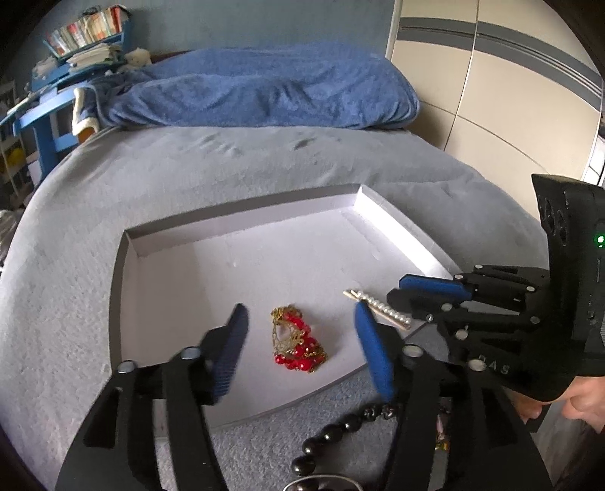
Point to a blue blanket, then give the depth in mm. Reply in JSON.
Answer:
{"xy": [257, 98], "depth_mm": 665}

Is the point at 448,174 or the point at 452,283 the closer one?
the point at 452,283

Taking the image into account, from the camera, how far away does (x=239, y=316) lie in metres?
0.102

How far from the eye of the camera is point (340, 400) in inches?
5.28

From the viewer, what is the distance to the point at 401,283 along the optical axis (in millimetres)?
174

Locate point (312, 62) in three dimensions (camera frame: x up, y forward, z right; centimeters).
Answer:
(79.3, 75.0, 4.0)

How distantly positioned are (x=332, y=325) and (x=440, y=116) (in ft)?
5.351

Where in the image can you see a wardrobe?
(511,94)

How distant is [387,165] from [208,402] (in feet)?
1.797

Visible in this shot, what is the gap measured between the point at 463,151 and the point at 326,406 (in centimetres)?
154.6

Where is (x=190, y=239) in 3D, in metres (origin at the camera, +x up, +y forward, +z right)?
(0.011, 0.223, -0.117)

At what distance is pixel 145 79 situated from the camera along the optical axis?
1.986ft

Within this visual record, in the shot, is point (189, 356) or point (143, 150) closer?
point (189, 356)

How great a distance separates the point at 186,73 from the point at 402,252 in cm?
104.1

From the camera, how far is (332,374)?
149mm

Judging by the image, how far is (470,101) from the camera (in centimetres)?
90.0

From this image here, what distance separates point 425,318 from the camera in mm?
127

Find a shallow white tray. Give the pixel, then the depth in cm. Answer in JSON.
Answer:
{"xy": [242, 264], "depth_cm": 21.4}

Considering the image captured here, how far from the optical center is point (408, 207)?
352 mm

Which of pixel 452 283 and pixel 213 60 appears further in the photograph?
pixel 213 60

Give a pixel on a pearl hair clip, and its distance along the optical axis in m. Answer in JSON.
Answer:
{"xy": [380, 310], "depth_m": 0.191}
